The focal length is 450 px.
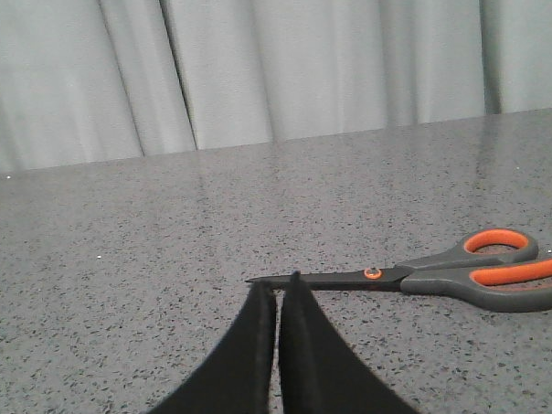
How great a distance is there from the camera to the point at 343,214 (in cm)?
38.3

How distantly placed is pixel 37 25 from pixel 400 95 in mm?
467

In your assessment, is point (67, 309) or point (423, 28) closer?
point (67, 309)

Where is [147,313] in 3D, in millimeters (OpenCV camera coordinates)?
(-80, 65, 285)

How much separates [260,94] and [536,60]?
36.0 cm

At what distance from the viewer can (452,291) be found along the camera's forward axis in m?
0.264

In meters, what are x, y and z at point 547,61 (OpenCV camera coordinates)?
(0.353, -0.189, 0.579)

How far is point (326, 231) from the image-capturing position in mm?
357

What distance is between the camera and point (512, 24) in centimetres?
56.8

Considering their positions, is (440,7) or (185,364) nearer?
(185,364)

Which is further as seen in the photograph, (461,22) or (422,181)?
(461,22)

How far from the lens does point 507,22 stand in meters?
0.569

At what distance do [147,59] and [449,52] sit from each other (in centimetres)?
38.3

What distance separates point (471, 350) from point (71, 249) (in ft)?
1.010

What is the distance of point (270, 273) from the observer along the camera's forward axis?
12.21 inches

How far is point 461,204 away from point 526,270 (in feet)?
0.374

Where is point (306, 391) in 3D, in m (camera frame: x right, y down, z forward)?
(0.005, 0.028, 0.070)

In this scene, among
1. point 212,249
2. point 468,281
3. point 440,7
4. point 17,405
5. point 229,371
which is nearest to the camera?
point 229,371

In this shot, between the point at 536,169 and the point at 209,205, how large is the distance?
1.022ft

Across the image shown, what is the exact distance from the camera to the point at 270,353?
83 millimetres

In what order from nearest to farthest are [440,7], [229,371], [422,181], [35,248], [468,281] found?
[229,371]
[468,281]
[35,248]
[422,181]
[440,7]

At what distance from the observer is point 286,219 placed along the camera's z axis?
15.19 inches

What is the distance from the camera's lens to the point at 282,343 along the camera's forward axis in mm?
103
